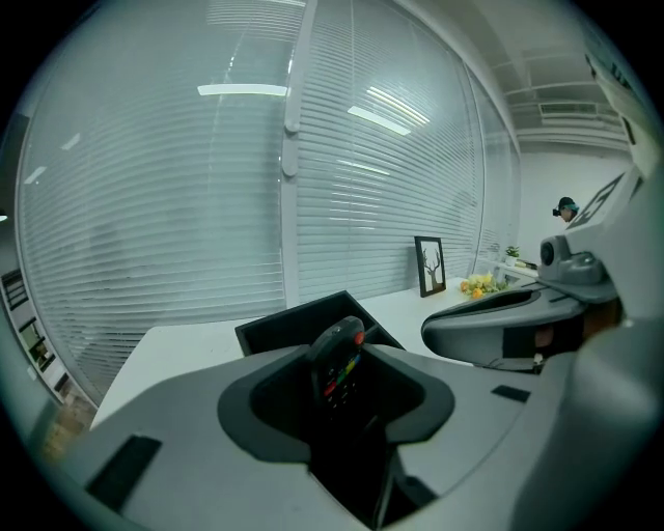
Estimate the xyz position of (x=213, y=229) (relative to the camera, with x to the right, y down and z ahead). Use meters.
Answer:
(-0.260, -0.081, 0.284)

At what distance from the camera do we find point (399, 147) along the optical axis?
414mm

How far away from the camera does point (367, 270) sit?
0.48 metres

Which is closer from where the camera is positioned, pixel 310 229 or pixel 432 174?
pixel 310 229

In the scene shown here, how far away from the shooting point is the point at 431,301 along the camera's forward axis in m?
0.47

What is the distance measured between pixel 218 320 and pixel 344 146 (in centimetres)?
55.3

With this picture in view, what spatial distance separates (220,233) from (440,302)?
2.128 ft

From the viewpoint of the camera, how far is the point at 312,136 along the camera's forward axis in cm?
31.1

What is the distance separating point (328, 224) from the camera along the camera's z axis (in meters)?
0.39

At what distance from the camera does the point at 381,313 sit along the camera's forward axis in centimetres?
40.1

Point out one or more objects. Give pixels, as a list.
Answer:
- remote (337, 363)

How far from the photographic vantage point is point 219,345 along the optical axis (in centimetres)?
24.6

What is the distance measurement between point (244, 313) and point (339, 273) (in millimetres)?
277

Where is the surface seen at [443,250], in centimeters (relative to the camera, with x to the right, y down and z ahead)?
(50.6, -7.7, 63.7)

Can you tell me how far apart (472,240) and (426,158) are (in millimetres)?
640

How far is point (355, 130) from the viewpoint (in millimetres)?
345

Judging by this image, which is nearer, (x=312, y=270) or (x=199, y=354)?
(x=199, y=354)

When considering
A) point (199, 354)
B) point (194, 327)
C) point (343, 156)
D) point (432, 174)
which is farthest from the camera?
point (432, 174)
